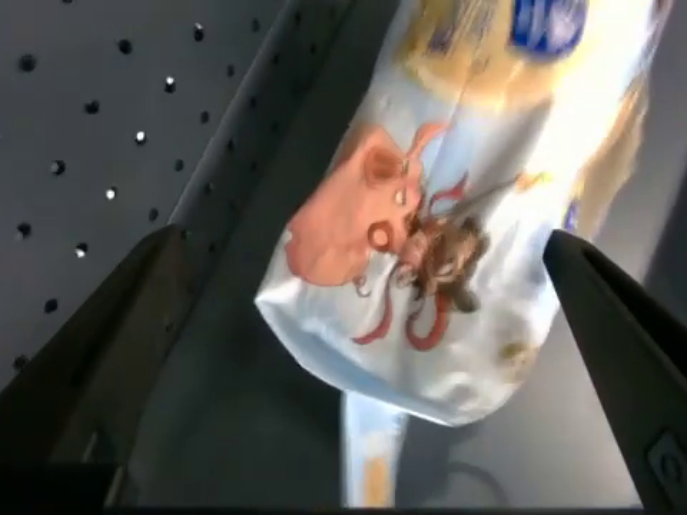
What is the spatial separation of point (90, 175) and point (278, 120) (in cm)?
11.2

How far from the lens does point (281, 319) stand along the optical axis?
5.12 inches

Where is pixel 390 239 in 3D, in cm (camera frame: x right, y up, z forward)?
(1.2, 0.5, 12.8)

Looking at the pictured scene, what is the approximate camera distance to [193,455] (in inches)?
9.37

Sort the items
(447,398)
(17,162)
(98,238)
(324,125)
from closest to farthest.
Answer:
(447,398) → (17,162) → (98,238) → (324,125)

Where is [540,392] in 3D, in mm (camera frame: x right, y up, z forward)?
(85, -59, 203)

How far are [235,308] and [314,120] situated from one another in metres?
0.116

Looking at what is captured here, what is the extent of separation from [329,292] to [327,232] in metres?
0.017

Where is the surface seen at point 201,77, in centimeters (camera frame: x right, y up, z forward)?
(-6.3, 7.9, 20.4)

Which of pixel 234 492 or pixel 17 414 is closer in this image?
pixel 17 414

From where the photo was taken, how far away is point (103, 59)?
0.541ft

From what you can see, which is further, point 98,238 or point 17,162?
point 98,238

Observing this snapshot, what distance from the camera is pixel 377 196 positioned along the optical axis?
5.10 inches

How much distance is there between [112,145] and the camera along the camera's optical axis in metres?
0.180

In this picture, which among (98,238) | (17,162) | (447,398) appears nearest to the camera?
(447,398)

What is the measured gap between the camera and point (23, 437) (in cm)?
6.6

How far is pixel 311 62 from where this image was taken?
0.265 meters

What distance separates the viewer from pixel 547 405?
0.659 ft

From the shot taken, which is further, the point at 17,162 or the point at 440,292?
the point at 17,162

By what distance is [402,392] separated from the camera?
0.122 m

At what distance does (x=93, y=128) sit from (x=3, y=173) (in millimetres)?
35

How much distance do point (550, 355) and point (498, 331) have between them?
102 millimetres

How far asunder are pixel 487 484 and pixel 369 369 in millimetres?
115
